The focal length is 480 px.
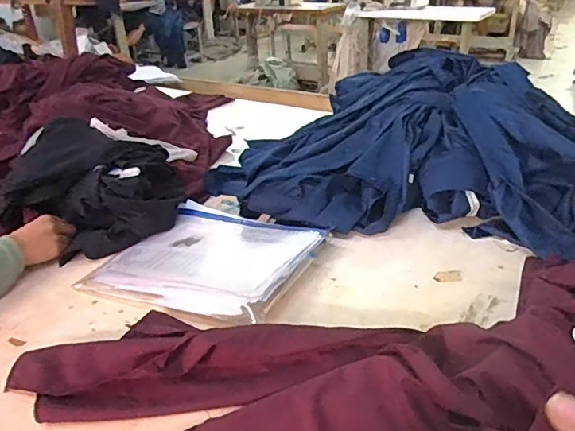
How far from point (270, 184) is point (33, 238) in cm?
38.9

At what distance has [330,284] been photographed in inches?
28.14

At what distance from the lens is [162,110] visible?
1.193 meters

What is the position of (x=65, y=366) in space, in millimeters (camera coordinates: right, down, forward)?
(-262, 178, 585)

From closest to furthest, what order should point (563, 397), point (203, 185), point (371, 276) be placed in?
point (563, 397) → point (371, 276) → point (203, 185)

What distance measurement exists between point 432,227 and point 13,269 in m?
0.677

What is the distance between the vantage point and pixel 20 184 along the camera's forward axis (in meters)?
0.846

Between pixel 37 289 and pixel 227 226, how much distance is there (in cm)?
31.2

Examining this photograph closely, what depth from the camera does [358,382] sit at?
0.511m

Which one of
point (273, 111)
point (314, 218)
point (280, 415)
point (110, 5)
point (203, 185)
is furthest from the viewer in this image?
point (110, 5)

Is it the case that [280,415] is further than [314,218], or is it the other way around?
[314,218]

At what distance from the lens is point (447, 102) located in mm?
879

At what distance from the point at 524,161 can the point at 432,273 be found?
0.267 m

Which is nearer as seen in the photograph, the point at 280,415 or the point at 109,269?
the point at 280,415

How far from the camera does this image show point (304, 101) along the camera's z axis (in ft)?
6.128

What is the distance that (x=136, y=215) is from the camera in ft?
2.736

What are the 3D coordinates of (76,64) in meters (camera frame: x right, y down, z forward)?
(-0.616, -0.443, 1.400)

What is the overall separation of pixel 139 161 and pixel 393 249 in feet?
1.591

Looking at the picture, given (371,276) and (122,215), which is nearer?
(371,276)

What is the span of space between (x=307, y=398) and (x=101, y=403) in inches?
9.03

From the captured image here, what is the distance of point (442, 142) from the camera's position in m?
0.836

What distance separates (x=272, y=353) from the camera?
575 mm

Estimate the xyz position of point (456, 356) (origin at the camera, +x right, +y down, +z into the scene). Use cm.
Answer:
(17.0, 14.0, 48.1)
